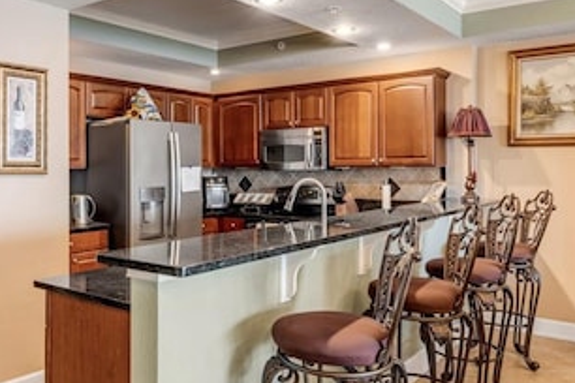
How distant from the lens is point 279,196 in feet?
18.9

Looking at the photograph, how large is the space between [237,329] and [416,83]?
3.30 meters

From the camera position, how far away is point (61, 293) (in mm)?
2120

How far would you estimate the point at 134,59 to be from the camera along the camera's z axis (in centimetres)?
521

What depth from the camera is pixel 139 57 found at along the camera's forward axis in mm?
5155

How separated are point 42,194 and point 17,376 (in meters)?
1.10

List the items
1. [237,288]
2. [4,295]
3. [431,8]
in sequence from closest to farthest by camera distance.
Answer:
[237,288], [4,295], [431,8]

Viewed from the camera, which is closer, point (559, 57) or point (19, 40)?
point (19, 40)

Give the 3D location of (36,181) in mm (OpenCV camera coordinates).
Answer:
(-1565, -65, 3330)

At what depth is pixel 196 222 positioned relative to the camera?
4688 mm

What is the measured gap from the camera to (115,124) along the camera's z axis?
13.7 ft

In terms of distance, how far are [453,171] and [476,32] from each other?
3.80ft

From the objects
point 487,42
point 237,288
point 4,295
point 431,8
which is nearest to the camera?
point 237,288

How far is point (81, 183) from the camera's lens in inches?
178

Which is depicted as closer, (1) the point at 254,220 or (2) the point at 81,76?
(2) the point at 81,76

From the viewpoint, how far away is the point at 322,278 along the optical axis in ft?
8.77

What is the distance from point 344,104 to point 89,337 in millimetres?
3682

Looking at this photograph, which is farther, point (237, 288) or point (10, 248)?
point (10, 248)

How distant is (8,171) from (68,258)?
776 mm

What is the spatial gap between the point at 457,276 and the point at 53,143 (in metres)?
2.48

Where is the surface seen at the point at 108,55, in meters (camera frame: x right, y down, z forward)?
(-1.70, -1.28, 5.06)

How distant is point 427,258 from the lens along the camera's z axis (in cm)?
398

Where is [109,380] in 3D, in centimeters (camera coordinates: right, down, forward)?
(-63, 67, 195)
